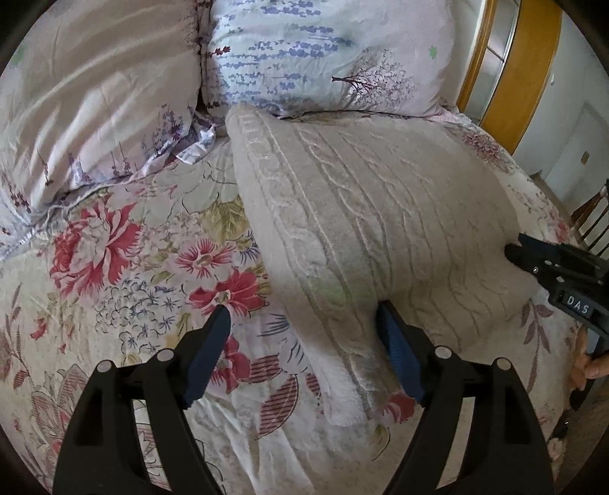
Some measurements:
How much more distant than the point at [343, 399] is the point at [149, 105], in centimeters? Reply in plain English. My estimate is 6.8 centimetres.
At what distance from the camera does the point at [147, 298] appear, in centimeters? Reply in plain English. 12.1 centimetres or so.
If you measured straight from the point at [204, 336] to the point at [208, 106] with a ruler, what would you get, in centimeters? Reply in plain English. Best guess: 25.6 centimetres.
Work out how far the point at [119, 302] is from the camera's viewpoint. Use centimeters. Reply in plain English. Its depth is about 11.6 centimetres.
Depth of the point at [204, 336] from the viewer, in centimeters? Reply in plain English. It's about 8.2 centimetres away.
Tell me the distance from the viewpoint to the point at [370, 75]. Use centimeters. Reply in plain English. Somewhere near 23.5 centimetres.
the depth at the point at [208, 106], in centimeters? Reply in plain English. That's 22.2 centimetres.
